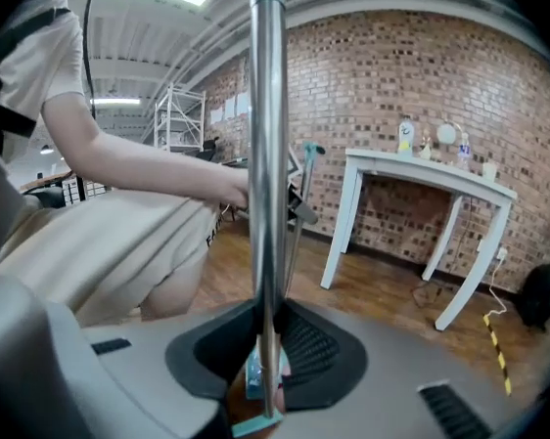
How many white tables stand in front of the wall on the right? Just one.
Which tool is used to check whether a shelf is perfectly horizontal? A spirit level
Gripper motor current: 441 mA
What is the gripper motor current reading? 441 mA
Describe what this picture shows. A shiny metal pole stands upright in front of the camera between dark gripper pads, with a person in light clothing on the left and a white table holding bottles by a brick wall on the right.
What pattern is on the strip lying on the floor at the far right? It has yellow and black stripes.
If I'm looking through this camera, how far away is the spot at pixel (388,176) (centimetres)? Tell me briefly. 94.1 cm or so.
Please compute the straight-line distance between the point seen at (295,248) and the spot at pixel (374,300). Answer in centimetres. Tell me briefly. roughly 74.5 cm
